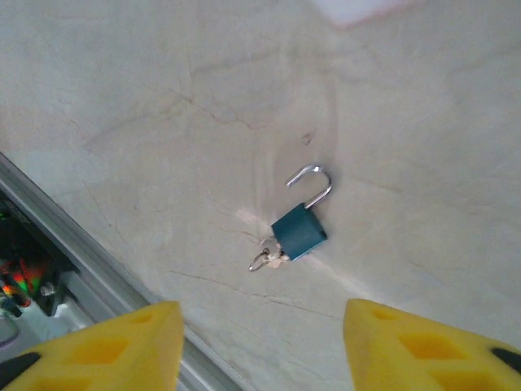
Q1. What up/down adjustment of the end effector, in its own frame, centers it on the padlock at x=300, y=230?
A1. It's 21 mm down in the gripper's frame.

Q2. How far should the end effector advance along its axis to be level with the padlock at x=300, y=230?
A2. Roughly 80 mm ahead of the tips.

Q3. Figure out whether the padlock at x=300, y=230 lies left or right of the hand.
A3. The padlock at x=300, y=230? right.

